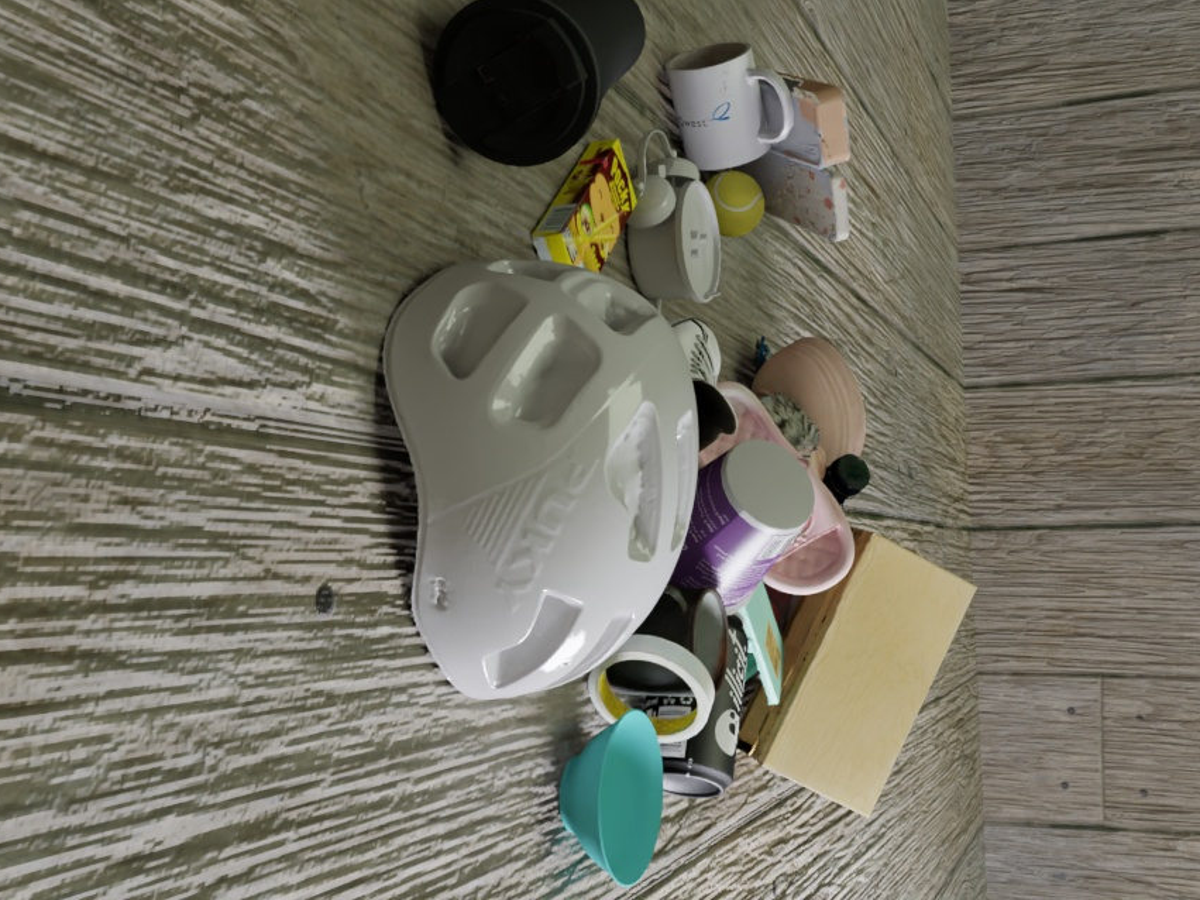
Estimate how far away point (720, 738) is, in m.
1.032
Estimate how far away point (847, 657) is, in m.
1.224
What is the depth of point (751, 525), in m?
0.996
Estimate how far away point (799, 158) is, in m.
1.259
